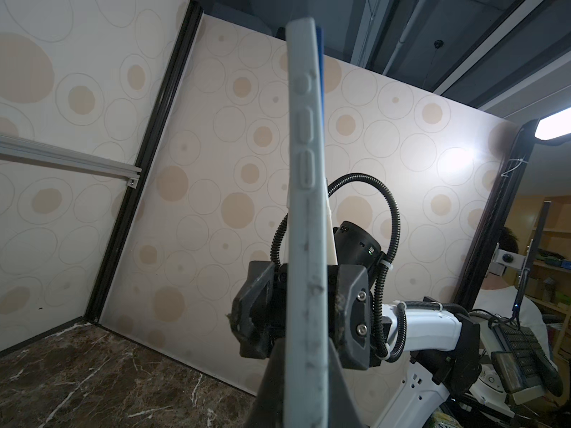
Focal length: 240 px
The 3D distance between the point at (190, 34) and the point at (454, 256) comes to 40.0 inches.
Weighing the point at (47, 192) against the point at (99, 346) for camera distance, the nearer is the point at (47, 192).
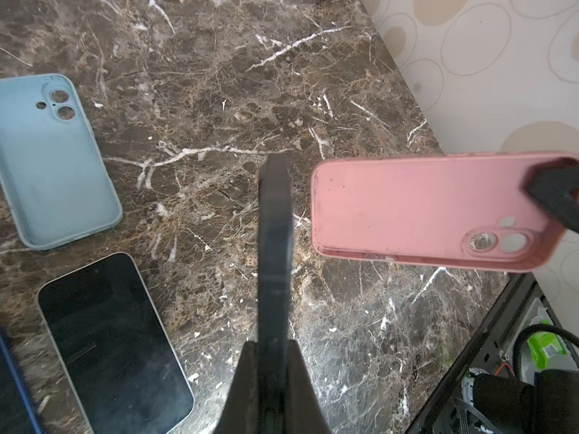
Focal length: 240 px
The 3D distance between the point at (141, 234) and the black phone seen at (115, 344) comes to 3.5 inches.
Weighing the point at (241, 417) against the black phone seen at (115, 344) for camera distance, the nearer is the point at (241, 417).
